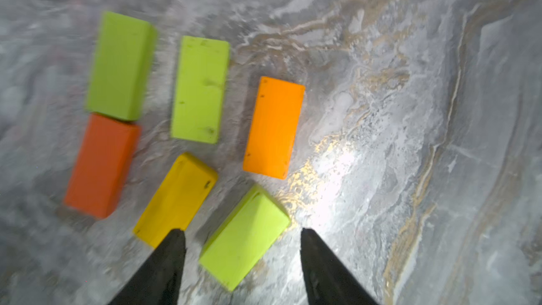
Input: how far do I still have to push forward to be even with the yellow block at (189,180)
Output: 0.041m
Input: does the green block at (127,40) fall within 0.2m of gripper tips
Return a boolean.
Output: true
Input: How far do the fingertips need to slide left or right to match up with the yellow block at (189,180)?
Output: 0.034m to the left
Input: Is it an upward or downward move in the gripper's image to point at the orange block at (273,129)?
Output: up
Input: How far must the end effector move forward until its tips are level with the orange block at (273,129)?
Output: 0.053m
